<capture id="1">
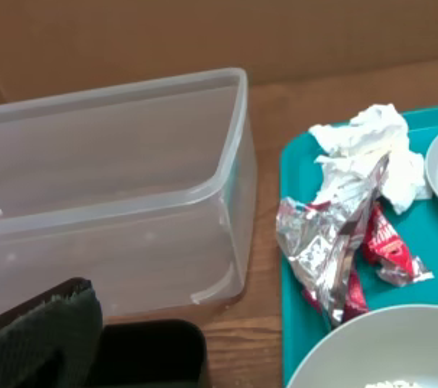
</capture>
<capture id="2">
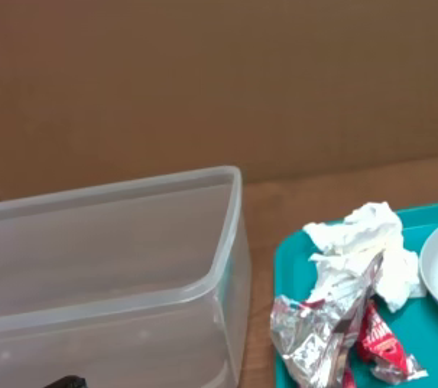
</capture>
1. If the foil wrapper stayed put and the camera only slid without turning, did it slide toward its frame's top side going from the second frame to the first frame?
No.
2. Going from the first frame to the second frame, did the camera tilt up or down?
Up.
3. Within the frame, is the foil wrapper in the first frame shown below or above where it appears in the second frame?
Above.
